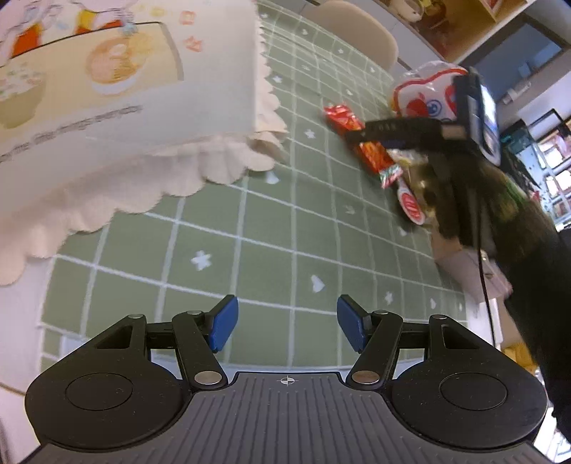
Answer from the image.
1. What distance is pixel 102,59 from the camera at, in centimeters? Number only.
10.6
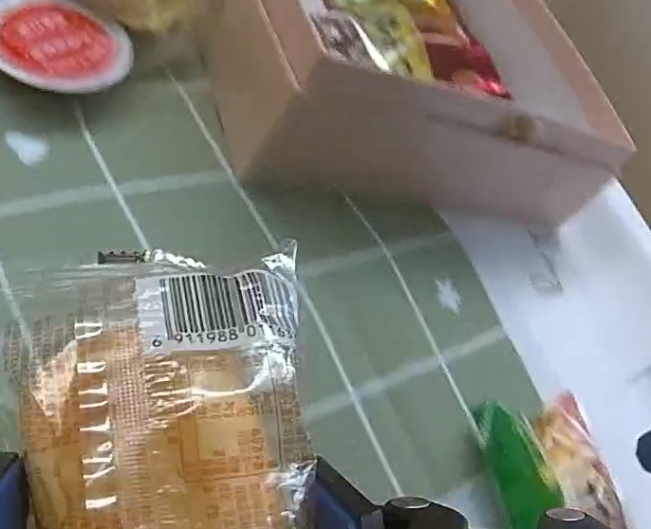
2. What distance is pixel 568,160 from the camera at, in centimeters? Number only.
32.1
